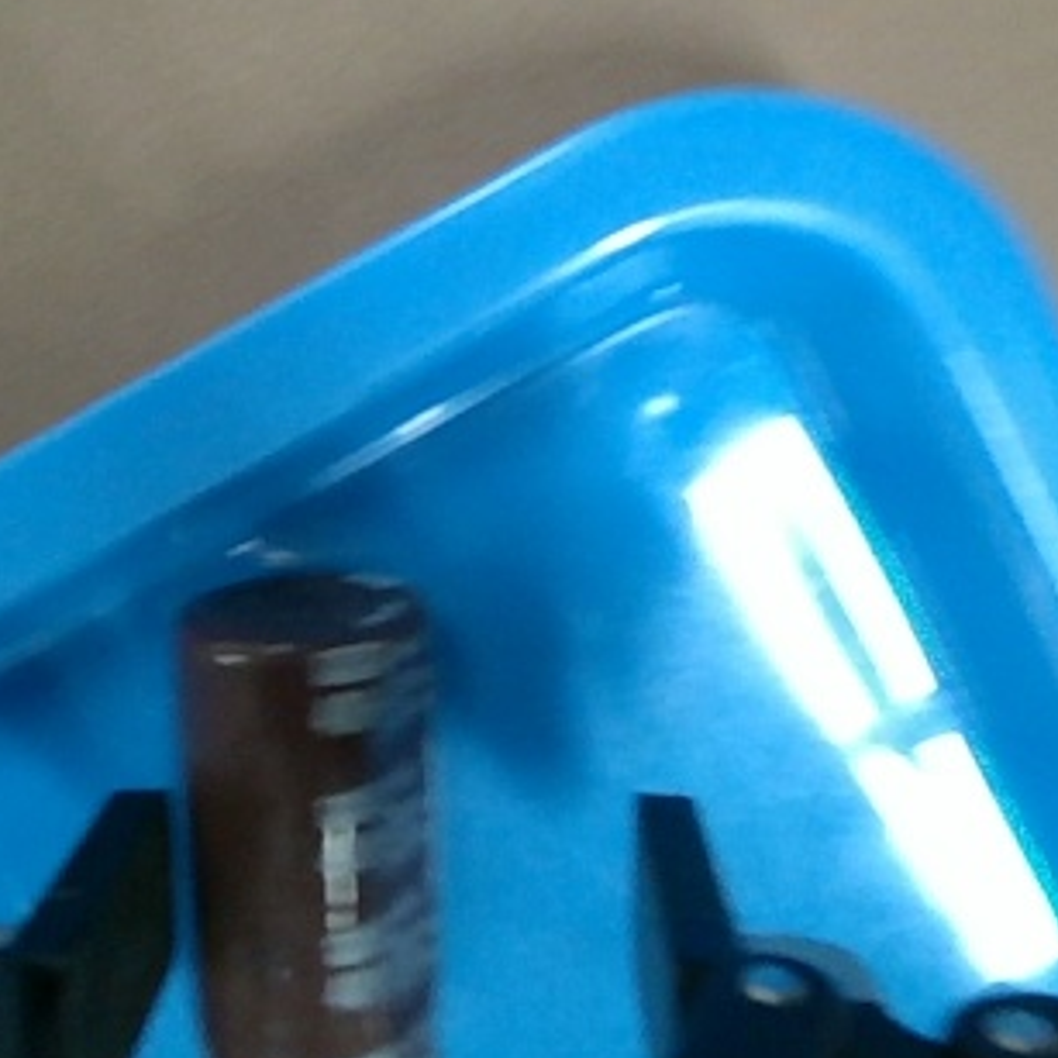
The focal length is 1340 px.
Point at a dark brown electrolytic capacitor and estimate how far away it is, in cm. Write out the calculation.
Pixel: (308, 677)
Edges: (195, 866), (429, 852)
Size in pixels = √((429 − 195)² + (866 − 852)²) = 234 px
Physical size ≈ 2.5 cm
Distance from the camera = focal length × physical size / size in pixels = 1340 × 2.5 / 234 = 14.3 cm
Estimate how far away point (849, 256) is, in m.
0.140
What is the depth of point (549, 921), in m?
0.177
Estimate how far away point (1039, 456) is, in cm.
14.3
